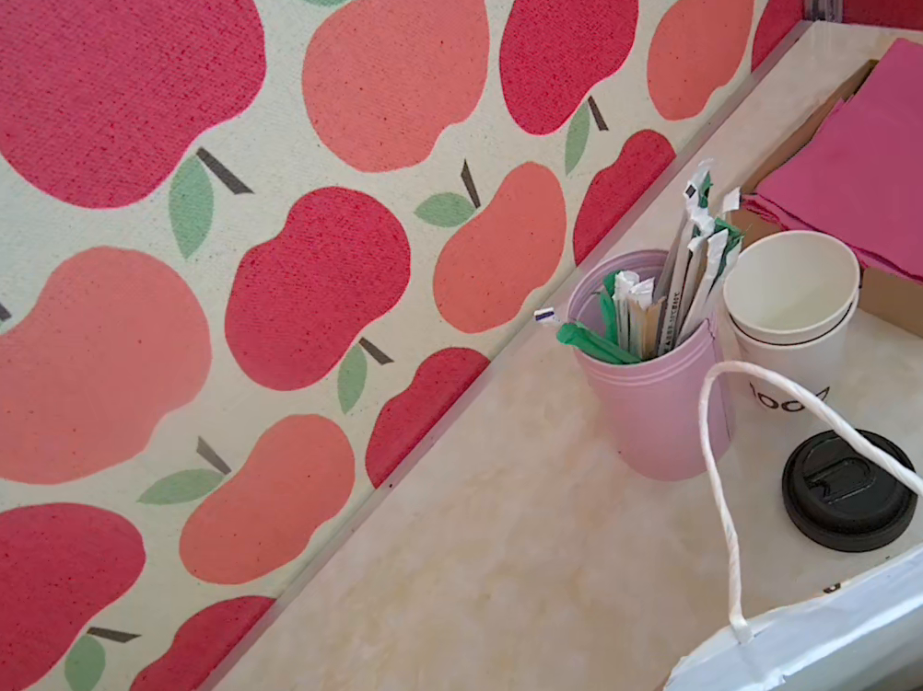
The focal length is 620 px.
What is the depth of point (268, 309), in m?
0.531
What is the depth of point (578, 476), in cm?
57.5
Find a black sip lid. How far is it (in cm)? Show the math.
Pixel: (847, 501)
Endpoints: (812, 539), (870, 462)
Size in the image = √((870 − 812)² + (539 − 462)²) = 96 px
Actual size ≈ 6.7 cm
Depth = focal length × actual size ÷ size in the image = 620 × 6.7 ÷ 96 = 43.3 cm
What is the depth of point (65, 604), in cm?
52.4
